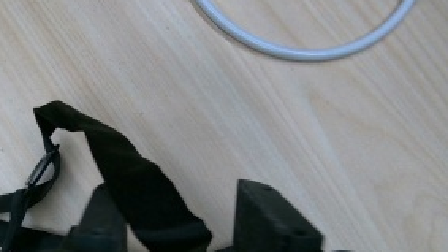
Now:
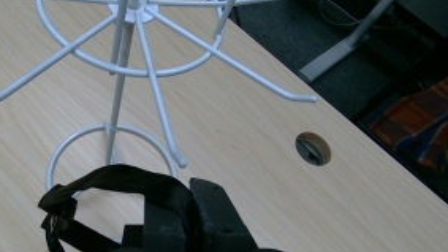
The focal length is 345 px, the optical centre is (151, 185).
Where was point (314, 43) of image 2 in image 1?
out of view
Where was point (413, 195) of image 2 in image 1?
out of view
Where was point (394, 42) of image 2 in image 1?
out of view
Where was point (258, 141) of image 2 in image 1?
out of view
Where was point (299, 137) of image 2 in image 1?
out of view
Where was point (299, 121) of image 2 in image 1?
out of view
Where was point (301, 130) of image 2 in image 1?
out of view
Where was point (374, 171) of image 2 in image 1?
out of view
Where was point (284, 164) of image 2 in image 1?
out of view
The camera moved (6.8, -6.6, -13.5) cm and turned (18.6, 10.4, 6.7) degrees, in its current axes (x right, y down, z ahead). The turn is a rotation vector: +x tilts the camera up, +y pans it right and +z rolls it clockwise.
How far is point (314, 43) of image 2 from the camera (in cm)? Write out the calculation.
Match in image 1: out of view, so can't triangulate
Depth by eye ~ 145.2 cm
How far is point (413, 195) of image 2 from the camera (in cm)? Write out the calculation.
Match in image 1: out of view, so can't triangulate
Depth by eye ~ 42.7 cm
